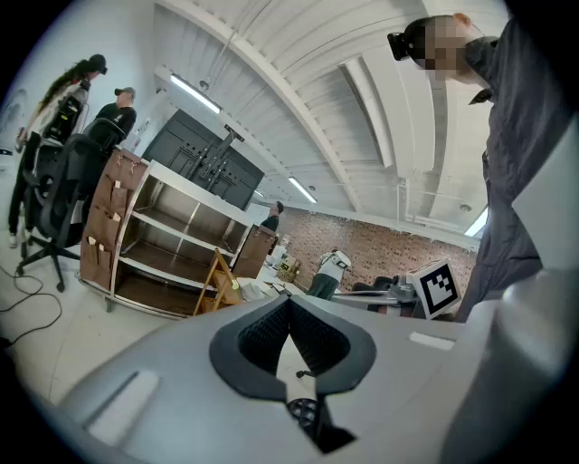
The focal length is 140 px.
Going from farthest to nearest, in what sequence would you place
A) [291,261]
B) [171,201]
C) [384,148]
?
1. [291,261]
2. [384,148]
3. [171,201]

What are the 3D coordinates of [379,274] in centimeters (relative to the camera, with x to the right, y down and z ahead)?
(208.1, 101.0, 276.8)

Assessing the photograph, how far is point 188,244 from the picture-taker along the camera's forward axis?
1.056m

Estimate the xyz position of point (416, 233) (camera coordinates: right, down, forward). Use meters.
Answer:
(2.996, 0.061, 2.550)

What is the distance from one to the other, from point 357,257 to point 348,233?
0.755 metres

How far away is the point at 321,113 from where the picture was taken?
1.656 meters

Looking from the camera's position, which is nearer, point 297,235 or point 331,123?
point 331,123

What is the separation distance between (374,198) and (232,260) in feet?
10.971

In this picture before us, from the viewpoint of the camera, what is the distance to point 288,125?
7.117 ft

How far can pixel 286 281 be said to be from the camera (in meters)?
3.914

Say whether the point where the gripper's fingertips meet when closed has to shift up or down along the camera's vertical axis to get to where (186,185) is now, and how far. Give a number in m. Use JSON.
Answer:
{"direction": "up", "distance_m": 0.308}

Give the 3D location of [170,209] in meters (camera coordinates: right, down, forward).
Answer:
(-0.986, -0.173, 0.910)

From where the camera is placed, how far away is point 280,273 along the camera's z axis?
390.9 cm

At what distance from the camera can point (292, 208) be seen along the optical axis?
556.0 cm

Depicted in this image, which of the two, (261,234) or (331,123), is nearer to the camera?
(261,234)

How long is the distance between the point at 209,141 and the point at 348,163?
239.8 centimetres

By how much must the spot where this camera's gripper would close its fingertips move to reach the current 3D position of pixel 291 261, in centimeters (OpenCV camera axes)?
(4.6, 88.0, 397.0)

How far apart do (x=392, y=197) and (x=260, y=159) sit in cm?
361.3

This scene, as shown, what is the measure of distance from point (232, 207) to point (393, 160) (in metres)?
2.173

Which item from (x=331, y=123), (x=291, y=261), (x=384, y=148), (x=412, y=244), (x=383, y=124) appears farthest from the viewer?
(x=291, y=261)

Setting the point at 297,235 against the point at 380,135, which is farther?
the point at 297,235

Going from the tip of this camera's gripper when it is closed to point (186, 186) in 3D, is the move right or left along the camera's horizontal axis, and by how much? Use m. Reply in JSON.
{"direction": "left", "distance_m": 0.585}

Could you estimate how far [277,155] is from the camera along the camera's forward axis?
3.309m

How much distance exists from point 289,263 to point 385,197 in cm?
311.1

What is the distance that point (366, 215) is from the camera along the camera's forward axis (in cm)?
357.4

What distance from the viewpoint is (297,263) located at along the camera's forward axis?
4185mm

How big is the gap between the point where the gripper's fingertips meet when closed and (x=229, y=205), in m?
0.831
